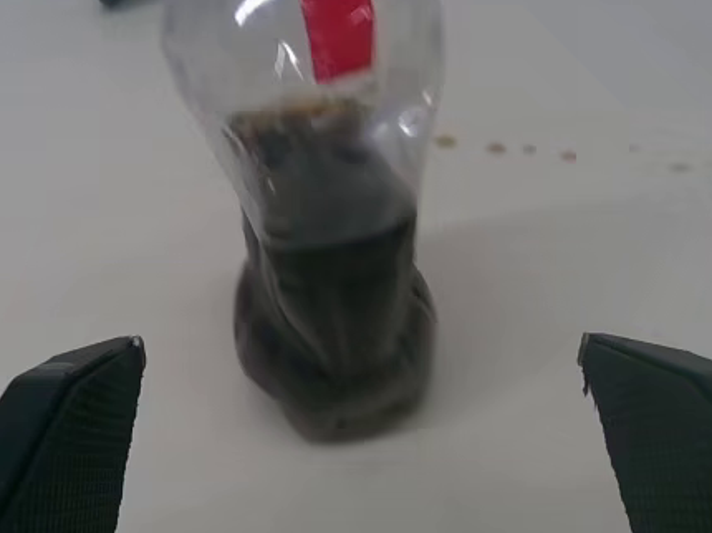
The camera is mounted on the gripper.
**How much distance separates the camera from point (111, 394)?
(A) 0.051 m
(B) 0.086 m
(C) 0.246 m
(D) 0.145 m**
B

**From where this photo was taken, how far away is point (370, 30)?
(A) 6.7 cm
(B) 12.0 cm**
B

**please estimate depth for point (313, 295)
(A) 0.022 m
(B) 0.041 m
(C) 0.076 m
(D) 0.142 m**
D

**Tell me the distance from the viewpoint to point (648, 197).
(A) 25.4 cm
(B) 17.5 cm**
A

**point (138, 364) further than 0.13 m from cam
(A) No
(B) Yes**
A

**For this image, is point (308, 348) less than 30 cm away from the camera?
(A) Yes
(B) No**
A

